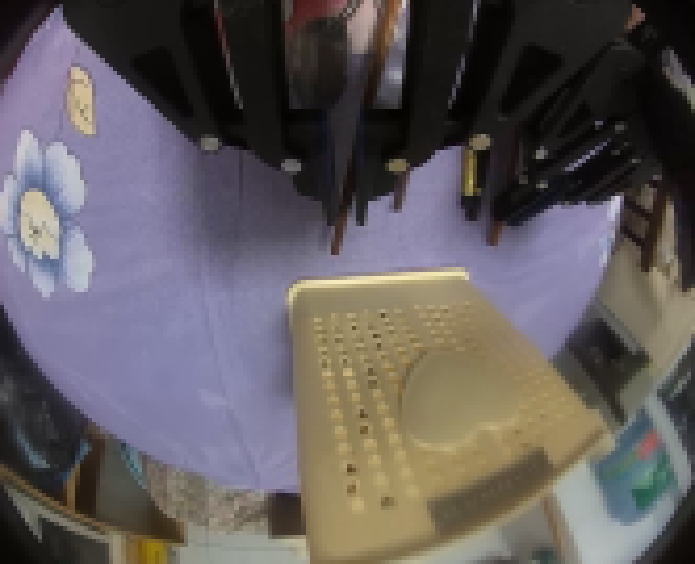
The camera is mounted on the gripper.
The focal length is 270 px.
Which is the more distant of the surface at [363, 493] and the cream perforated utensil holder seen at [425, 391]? The cream perforated utensil holder seen at [425, 391]
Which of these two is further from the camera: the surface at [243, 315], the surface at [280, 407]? The surface at [280, 407]
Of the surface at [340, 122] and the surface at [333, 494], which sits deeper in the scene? The surface at [340, 122]
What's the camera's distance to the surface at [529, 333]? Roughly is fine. About 269 mm
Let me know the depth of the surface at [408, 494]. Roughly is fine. About 62 mm
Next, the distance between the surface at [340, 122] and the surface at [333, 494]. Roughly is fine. About 156 mm
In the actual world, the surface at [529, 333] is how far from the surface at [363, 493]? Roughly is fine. About 301 mm
